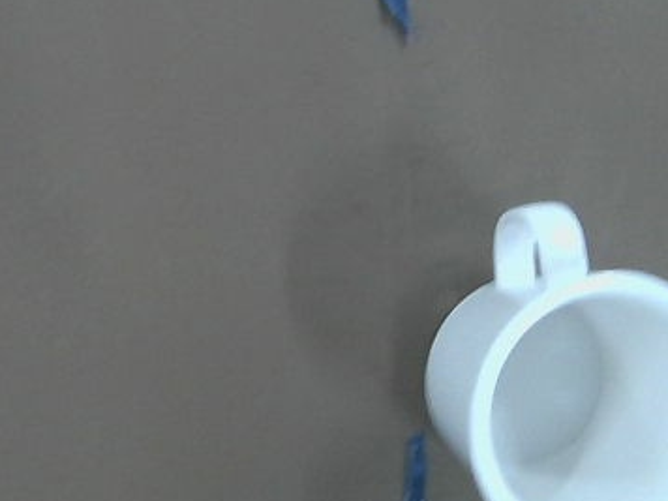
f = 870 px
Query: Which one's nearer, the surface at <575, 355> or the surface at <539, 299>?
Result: surface at <539, 299>
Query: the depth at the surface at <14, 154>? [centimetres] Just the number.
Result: 29.3
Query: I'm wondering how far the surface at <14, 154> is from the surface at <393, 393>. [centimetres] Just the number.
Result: 15.6
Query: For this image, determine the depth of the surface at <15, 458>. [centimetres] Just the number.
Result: 29.2
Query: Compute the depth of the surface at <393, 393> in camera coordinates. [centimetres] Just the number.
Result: 31.3
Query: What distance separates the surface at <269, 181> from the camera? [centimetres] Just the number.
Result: 30.6
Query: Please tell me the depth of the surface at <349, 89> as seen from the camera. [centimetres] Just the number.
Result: 31.0
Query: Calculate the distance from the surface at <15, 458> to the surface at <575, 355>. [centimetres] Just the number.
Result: 19.6
